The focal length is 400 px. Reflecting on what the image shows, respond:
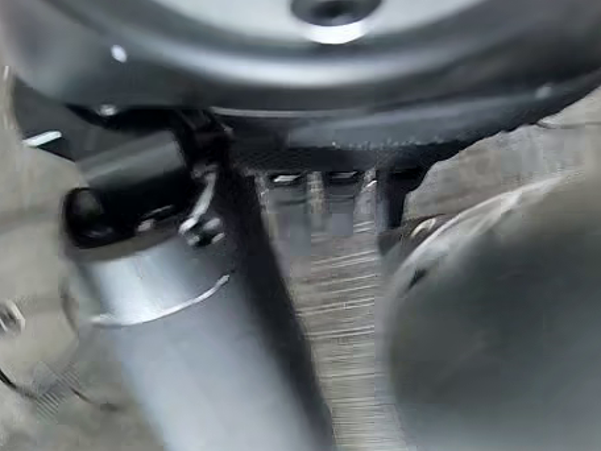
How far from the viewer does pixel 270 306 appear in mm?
81

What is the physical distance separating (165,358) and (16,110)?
1.86 inches

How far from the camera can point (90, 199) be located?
2.66 inches

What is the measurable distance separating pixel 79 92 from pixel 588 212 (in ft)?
0.410

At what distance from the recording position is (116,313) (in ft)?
0.215

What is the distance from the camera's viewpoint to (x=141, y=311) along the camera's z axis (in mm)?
65

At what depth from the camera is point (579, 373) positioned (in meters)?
0.105

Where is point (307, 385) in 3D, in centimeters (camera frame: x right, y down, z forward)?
(0.2, 3.7, 8.9)

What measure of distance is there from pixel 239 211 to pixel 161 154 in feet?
0.056

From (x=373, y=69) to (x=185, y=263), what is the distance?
41 mm

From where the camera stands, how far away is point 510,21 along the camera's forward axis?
2.05 inches

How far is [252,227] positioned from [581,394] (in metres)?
0.098

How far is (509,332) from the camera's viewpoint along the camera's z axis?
124 mm

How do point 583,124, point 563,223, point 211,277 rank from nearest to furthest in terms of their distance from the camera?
point 211,277 → point 563,223 → point 583,124

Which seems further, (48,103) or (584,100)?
(584,100)

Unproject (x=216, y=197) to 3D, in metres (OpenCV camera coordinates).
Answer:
(-0.014, -0.005, 0.069)

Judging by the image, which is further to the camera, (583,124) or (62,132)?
(583,124)

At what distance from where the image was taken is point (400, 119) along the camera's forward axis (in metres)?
0.061

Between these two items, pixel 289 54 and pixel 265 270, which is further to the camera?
pixel 265 270

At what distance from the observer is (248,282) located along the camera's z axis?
0.077m

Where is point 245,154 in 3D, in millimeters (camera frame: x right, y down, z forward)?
(-10, -12, 73)

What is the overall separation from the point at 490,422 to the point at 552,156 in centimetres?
51.3

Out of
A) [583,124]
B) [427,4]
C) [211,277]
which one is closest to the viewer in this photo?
[427,4]
